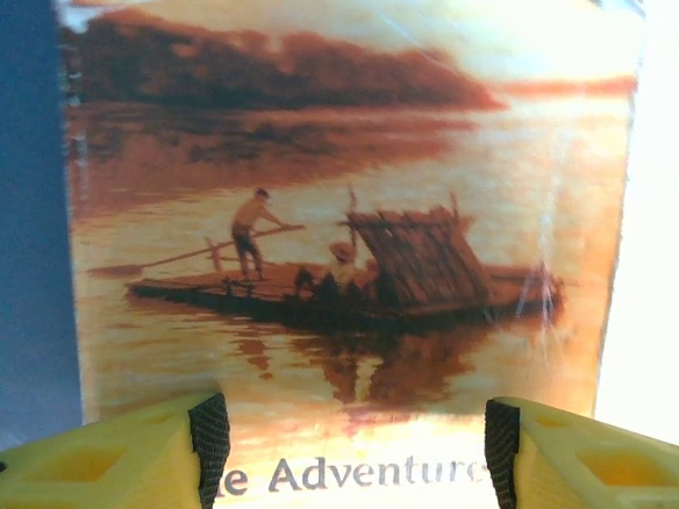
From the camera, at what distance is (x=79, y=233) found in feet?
0.265

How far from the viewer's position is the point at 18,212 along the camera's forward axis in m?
0.084

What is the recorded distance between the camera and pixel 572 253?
0.094m

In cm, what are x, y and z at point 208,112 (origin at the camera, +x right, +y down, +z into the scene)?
(-2.3, -2.5, 7.9)

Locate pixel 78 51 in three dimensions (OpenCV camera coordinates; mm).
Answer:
(-45, -35, 78)

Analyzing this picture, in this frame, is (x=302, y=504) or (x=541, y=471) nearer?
(x=541, y=471)

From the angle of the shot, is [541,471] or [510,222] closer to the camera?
[541,471]

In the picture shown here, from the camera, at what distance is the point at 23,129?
0.269 feet

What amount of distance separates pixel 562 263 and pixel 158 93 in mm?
85

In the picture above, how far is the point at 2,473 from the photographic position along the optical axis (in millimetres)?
63

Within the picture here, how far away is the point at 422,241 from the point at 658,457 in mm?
50

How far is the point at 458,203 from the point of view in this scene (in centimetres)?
8.8

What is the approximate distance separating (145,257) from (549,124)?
0.081m

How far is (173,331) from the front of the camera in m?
0.085

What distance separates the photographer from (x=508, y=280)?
93 mm

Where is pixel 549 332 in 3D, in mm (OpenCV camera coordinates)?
(45, 17, 96)

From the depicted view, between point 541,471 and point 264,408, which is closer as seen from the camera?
point 541,471

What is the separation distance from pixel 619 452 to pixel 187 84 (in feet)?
0.302

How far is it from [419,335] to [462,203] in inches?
1.08

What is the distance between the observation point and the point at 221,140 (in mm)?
80
